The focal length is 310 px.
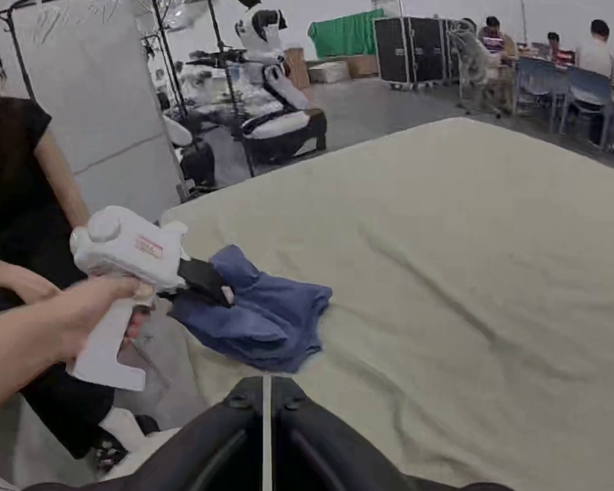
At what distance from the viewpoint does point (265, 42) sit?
6.678 ft

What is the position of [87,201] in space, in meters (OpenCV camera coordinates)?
(-1.172, -0.246, 1.412)

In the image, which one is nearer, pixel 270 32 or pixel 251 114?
pixel 270 32

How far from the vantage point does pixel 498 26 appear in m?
3.37

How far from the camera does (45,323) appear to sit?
20.9cm

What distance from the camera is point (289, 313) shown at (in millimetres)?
440

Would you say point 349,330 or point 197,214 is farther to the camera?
point 197,214

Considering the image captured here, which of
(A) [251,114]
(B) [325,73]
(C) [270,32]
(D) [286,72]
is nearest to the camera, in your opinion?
(C) [270,32]

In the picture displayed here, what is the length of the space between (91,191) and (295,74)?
6109 mm

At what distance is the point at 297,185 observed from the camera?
94.6cm

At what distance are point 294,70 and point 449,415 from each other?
23.679 feet

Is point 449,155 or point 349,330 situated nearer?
point 349,330

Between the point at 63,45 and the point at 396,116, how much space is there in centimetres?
338.2

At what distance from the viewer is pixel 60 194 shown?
0.66 meters

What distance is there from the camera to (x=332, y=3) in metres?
6.99

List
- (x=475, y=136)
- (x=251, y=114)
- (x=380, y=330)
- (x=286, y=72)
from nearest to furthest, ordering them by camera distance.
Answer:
(x=380, y=330), (x=475, y=136), (x=286, y=72), (x=251, y=114)

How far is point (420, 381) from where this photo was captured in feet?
1.25

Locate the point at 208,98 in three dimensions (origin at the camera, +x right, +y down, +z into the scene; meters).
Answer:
(-1.346, -2.098, 4.015)

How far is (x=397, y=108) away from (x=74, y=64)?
12.257 ft

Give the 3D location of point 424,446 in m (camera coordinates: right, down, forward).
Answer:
(0.145, 0.232, 0.307)

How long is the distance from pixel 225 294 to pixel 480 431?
0.37 metres

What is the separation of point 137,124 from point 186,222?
1096 millimetres

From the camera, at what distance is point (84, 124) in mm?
1282
